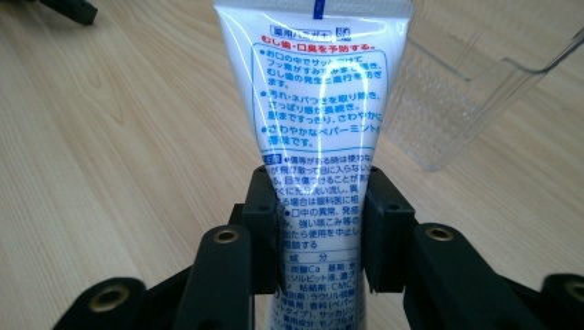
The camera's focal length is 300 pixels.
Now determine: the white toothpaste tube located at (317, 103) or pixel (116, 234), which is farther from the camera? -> pixel (116, 234)
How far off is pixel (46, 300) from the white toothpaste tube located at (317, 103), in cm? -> 21.3 cm
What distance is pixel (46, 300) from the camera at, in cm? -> 18.3 cm
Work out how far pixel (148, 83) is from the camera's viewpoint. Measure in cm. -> 26.3 cm
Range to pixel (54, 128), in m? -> 0.241 m
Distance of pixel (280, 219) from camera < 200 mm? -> yes
